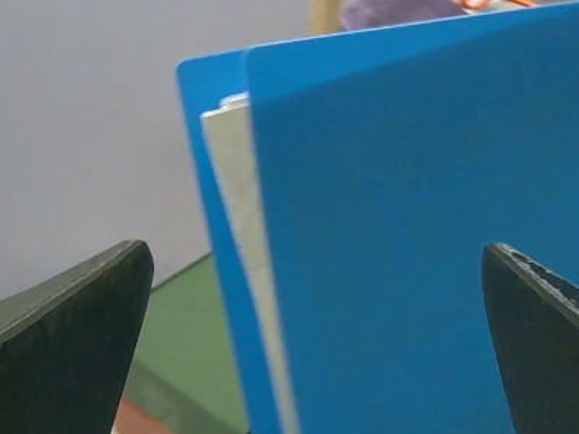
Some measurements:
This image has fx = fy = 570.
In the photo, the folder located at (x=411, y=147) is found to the right of the gripper.
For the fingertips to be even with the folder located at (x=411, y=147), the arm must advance 2.7 inches.
